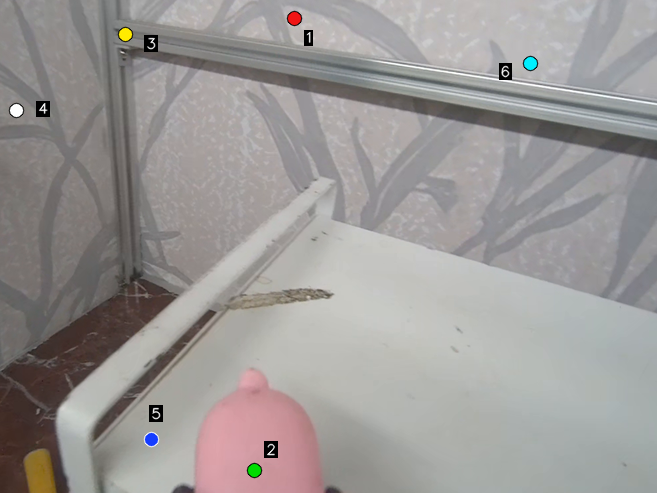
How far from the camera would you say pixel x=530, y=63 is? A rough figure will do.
About 0.50 m.

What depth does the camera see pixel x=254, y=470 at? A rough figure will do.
About 0.08 m.

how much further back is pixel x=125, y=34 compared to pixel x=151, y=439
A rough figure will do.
About 0.48 m.

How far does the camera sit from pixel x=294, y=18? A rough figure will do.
About 0.56 m.

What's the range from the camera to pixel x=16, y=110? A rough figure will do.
About 0.54 m.

